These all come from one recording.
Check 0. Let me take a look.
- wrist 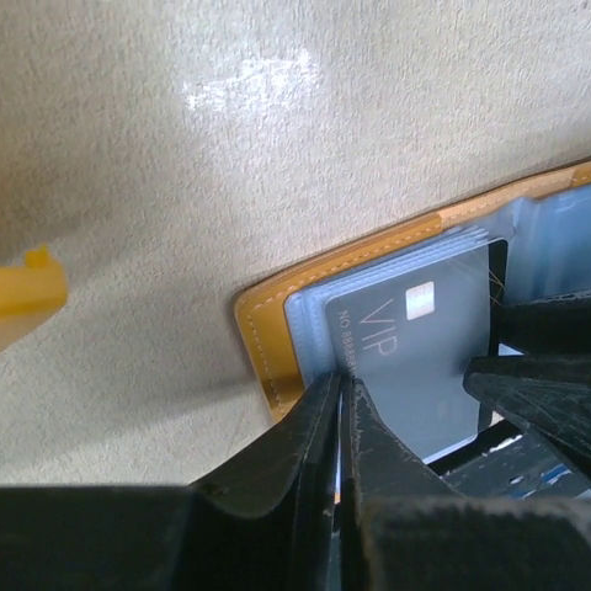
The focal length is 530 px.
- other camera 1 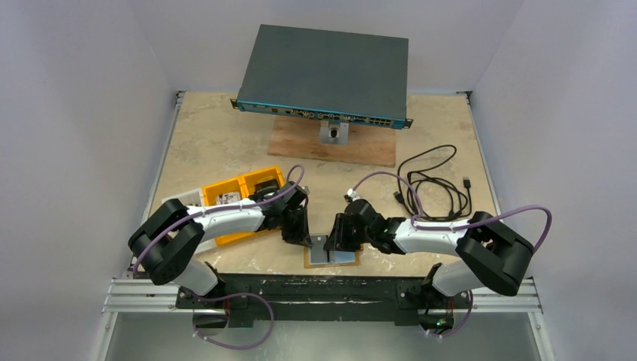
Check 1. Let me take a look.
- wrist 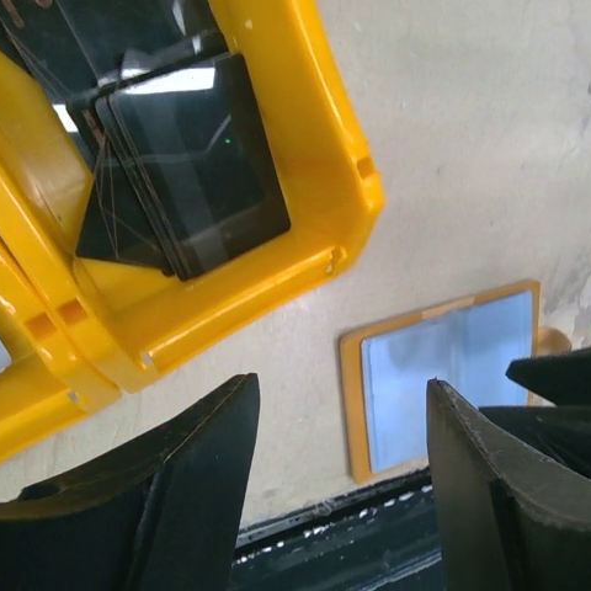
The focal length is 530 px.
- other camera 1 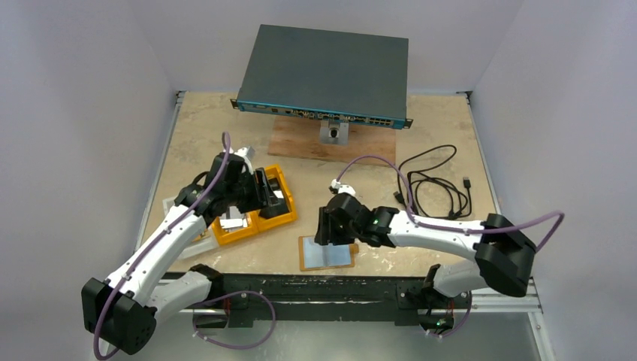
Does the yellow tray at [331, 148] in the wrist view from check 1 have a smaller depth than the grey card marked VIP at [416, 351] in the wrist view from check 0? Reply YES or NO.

NO

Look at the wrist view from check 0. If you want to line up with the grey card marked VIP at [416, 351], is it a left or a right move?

right

